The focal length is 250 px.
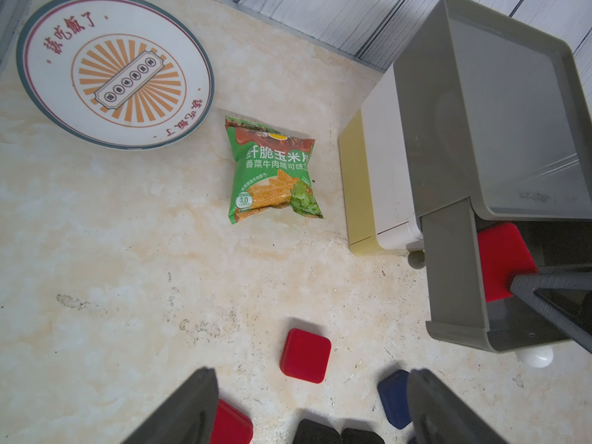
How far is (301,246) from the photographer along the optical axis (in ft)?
1.183

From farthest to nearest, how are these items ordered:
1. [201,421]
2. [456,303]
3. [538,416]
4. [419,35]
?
[538,416]
[419,35]
[456,303]
[201,421]

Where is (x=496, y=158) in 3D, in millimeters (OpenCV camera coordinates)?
(174, -51, 212)

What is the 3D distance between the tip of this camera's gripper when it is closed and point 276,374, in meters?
0.257

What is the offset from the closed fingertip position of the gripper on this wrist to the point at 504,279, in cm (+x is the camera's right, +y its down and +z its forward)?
(17.4, -1.0, 11.0)

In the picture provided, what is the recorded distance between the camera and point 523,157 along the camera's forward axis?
0.739ft

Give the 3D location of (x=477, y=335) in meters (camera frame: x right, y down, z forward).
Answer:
(0.141, 0.083, 0.184)

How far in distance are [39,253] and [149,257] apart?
0.333 feet

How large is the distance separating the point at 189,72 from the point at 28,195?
0.759ft

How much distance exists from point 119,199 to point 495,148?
0.396 meters

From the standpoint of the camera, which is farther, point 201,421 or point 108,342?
point 108,342

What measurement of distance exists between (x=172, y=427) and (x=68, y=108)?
373mm

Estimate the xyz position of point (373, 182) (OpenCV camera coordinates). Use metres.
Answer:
(0.101, -0.047, 0.322)

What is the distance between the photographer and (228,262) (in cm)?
32.5

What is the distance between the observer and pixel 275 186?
0.312 m

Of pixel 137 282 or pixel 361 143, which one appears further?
pixel 361 143

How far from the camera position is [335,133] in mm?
422

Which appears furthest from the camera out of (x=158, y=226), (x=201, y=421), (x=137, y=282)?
(x=158, y=226)

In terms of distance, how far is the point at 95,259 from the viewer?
0.283 m

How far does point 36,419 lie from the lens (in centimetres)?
23.9

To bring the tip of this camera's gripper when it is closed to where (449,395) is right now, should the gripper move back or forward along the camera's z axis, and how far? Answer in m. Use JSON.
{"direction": "back", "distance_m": 0.019}

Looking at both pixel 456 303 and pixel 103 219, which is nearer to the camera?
pixel 456 303

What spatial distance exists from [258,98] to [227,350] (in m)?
0.338

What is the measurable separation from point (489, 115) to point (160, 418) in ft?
0.974

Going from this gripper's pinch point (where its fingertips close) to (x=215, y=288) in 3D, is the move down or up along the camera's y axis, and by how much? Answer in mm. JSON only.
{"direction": "down", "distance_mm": 24}

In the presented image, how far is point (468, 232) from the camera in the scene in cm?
19.7

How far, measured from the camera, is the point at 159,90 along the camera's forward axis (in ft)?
1.123
